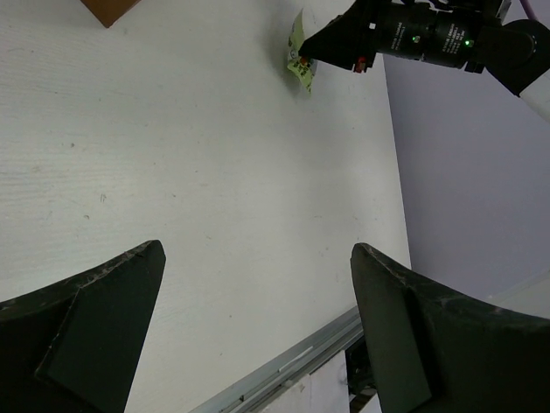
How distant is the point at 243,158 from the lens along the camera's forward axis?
0.397 meters

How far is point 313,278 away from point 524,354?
435 millimetres

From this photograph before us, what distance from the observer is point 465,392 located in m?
0.066

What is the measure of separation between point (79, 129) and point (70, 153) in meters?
0.021

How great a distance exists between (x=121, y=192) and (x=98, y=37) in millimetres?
131

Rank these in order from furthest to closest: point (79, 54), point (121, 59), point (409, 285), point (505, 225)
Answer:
point (505, 225) > point (121, 59) > point (79, 54) > point (409, 285)

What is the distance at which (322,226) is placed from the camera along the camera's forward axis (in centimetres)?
50.8

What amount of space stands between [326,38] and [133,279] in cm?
41.8

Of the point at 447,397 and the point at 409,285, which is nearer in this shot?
the point at 447,397

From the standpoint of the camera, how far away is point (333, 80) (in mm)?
577

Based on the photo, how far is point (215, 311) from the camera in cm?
34.5

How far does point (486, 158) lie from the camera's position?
2.315 feet

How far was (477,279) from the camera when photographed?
73.6cm

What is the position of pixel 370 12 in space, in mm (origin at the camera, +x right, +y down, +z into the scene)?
(111, -226, 402)

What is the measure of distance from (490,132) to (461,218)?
0.184m

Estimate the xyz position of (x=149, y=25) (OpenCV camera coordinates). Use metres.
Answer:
(-0.118, -0.169, 0.318)

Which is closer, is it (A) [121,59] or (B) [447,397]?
(B) [447,397]

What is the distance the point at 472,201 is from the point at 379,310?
729 millimetres

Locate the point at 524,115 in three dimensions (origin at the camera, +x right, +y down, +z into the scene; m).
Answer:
(0.478, -0.173, 0.663)

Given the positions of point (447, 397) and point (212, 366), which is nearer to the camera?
point (447, 397)

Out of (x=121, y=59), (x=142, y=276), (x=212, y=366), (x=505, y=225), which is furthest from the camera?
(x=505, y=225)

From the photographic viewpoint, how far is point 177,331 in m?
0.310

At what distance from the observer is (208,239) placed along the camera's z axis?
34.7cm
